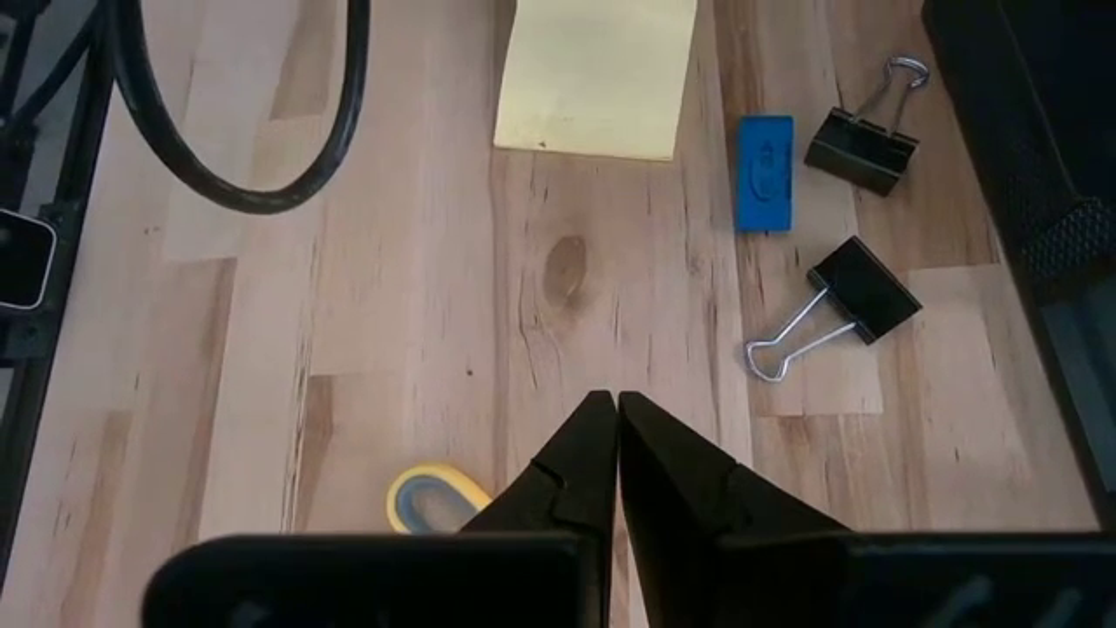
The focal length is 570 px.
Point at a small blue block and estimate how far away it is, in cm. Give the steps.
Position in the image: (764, 136)
Edge pixels: (739, 173), (793, 174)
Size in pixels = sqrt((793 - 739)^2 + (174 - 173)^2) = 54 px
True size ≈ 1.9 cm
Depth = focal length * true size / size in pixels = 570 * 1.9 / 54 = 20.1 cm
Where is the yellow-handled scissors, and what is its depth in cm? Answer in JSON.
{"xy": [428, 478], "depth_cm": 20.6}
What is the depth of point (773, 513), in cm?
6.0
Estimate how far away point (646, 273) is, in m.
0.217
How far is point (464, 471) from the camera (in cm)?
21.3
